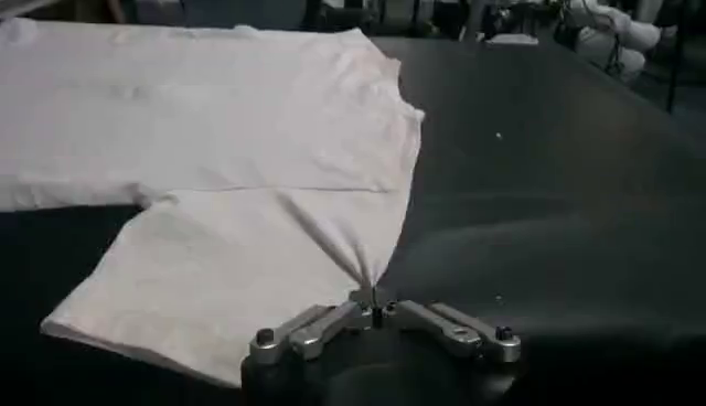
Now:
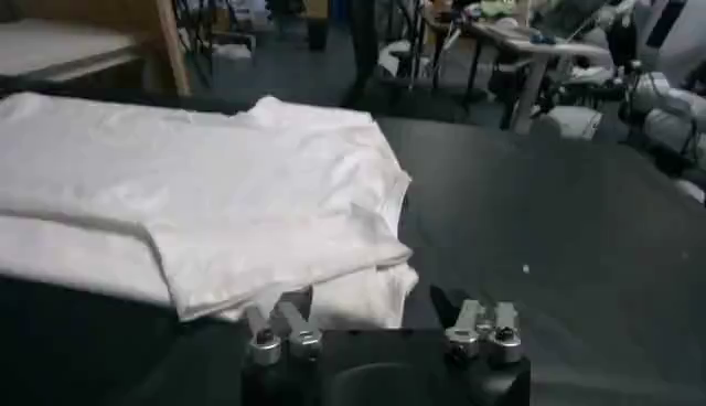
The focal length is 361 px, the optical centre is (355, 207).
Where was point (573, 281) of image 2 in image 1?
[530, 140]
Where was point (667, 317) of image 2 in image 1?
[596, 155]
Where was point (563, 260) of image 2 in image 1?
[522, 128]
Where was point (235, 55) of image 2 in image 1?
[160, 1]
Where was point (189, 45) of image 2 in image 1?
out of view
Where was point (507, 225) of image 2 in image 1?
[477, 109]
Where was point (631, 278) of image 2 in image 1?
[571, 135]
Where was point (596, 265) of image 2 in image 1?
[546, 129]
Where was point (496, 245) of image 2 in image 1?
[471, 122]
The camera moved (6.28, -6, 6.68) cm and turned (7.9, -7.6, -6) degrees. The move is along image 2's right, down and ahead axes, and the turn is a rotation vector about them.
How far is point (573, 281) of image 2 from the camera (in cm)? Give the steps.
Same point in image 1: (530, 140)
Lens distortion: small
Corrected for the turn = (530, 140) rotated by (-7.9, 7.6, 6) degrees = (595, 210)
Shift in y = 210 - 281 = -71 px
Pixels from centre = 210 - 207 = 3 px
Depth = (focal length · move down - pixels from centre · move ahead) / shift = (361 · (-6) - 3 · 6.68) / (-71) = (-2166 - 20.04) / (-71) = -2186.04 / (-71) = 30.8 cm
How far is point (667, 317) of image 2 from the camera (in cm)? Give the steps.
Same point in image 1: (596, 155)
Lens distortion: small
Corrected for the turn = (596, 155) rotated by (-7.9, 7.6, 6) degrees = (673, 233)
Shift in y = 233 - 317 = -84 px
Pixels from centre = 233 - 207 = 26 px
Depth = (focal length · move down - pixels from centre · move ahead) / shift = (361 · (-6) - 26 · 6.68) / (-84) = (-2166 - 173.68) / (-84) = -2339.68 / (-84) = 27.9 cm
